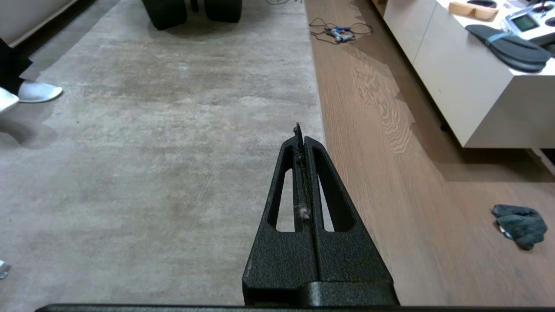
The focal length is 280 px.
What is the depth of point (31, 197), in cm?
95.2
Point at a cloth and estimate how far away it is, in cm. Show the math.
Position in the image: (520, 225)
Edges: (507, 237), (530, 208)
Size in pixels = √((530 − 507)² + (237 − 208)²) = 37 px
Actual size ≈ 11.5 cm
Depth = focal length × actual size ÷ size in pixels = 280 × 11.5 ÷ 37 = 87.0 cm
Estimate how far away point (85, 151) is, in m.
1.091
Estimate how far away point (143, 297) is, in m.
0.707
